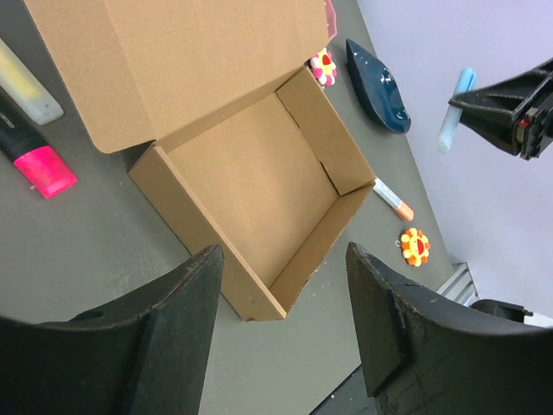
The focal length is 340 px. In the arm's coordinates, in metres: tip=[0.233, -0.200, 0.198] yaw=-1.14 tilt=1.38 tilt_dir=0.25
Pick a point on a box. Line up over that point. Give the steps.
Box: pixel (252, 169)
Spot straight below the gripper: (134, 302)
Error right in the picture ≈ 0.108 m
Error up in the picture ≈ 0.167 m
Picture right, in the arm's axes = (cos(yaw), sin(yaw)) = (cos(-1.14), sin(-1.14)) = (0.418, -0.909)
Picture up, in the arm's axes = (-sin(yaw), cos(yaw)) = (0.909, 0.418)
Move = error right × picture right + error up × picture up = 0.108 × (0.418, -0.909) + 0.167 × (0.909, 0.418) = (0.197, -0.028) m
Target = tip + move = (0.233, -0.200) + (0.197, -0.028) = (0.430, -0.228) m
Length of the move = √(0.197² + (-0.028)²) = 0.199 m
Lined up already (within 0.02 m)? 0.199 ≥ 0.02, so no
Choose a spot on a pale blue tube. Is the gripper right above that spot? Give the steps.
Pale blue tube: pixel (467, 78)
Spot straight below the gripper: (134, 302)
Error right in the picture ≈ 0.285 m
Error up in the picture ≈ 0.278 m
Picture right, in the arm's axes = (cos(yaw), sin(yaw)) = (cos(-1.14), sin(-1.14)) = (0.418, -0.909)
Picture up, in the arm's axes = (-sin(yaw), cos(yaw)) = (0.909, 0.418)
Move = error right × picture right + error up × picture up = 0.285 × (0.418, -0.909) + 0.278 × (0.909, 0.418) = (0.372, -0.143) m
Target = tip + move = (0.233, -0.200) + (0.372, -0.143) = (0.605, -0.343) m
Length of the move = √(0.372² + (-0.143)²) = 0.399 m
Lined up (within 0.02 m)? 0.399 ≥ 0.02, so no
